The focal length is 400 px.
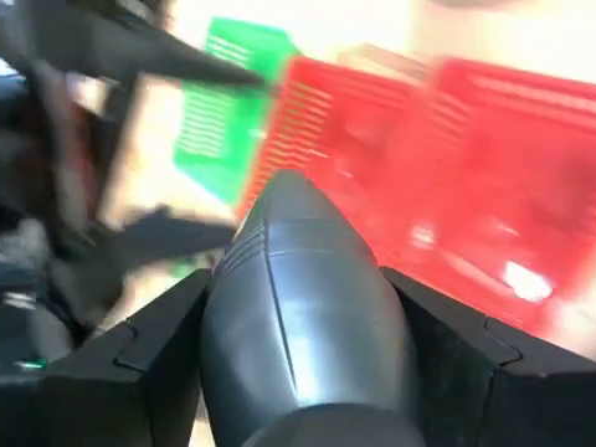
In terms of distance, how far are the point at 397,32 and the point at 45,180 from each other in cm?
27.8

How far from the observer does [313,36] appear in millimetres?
369

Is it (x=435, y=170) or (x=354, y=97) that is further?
(x=354, y=97)

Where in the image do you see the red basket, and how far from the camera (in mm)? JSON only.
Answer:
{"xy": [538, 163], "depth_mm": 264}

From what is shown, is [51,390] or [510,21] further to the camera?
[510,21]

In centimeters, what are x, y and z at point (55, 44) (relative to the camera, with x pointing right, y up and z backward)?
(-7.7, 5.7, -12.1)

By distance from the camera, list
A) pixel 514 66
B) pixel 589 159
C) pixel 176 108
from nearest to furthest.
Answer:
1. pixel 589 159
2. pixel 514 66
3. pixel 176 108

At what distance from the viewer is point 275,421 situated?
64 millimetres

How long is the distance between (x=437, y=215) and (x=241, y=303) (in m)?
0.25

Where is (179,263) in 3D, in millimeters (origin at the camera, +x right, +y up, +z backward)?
(-47, -16, -158)

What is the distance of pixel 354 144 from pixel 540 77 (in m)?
0.15

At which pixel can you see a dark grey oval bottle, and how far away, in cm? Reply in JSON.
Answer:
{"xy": [302, 324], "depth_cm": 7.2}

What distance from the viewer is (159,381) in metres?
0.06

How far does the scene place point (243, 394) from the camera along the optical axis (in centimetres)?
6.7

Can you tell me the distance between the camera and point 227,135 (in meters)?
0.43

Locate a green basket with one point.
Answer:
[229, 99]

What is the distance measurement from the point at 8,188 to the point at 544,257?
11.41 inches

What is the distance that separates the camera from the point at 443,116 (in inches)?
10.47

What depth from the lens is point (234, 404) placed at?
0.07 metres

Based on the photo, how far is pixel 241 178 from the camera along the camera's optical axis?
16.66 inches
